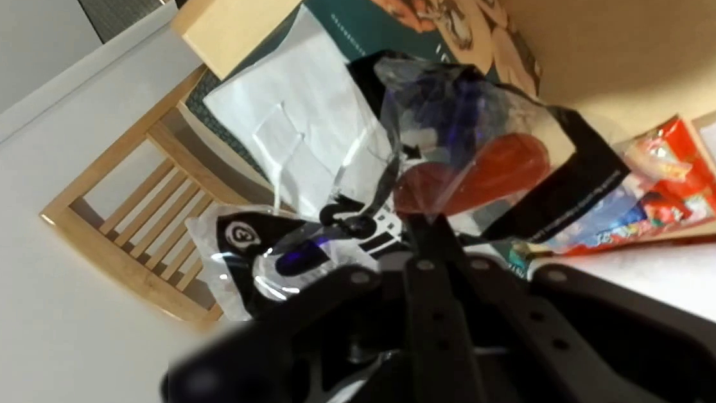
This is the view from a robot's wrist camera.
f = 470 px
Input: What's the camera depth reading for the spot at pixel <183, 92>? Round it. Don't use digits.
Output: one hundred thirty-six centimetres
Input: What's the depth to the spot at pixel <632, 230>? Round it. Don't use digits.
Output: fifty-three centimetres
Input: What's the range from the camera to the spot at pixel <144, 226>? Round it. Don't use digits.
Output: one hundred twenty-three centimetres
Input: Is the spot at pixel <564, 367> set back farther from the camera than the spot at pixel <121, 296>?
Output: no
